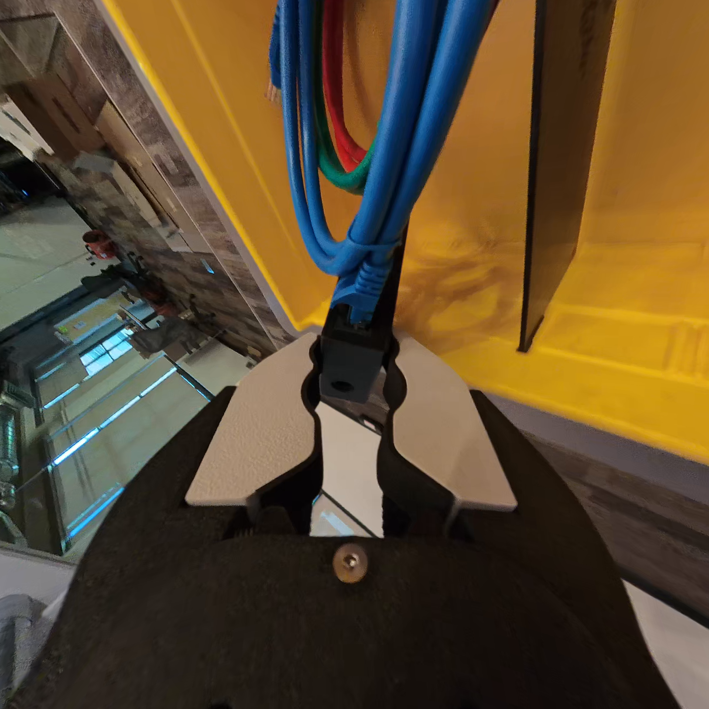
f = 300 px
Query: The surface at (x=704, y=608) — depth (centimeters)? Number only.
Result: 153.1
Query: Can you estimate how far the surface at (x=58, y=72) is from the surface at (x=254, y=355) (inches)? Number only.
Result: 109.5
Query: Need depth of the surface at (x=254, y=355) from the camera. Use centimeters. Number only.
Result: 388.8
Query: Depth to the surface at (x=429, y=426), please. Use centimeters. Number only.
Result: 8.0
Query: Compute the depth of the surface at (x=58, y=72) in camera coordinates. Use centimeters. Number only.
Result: 204.3
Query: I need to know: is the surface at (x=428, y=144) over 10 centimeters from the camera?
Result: no
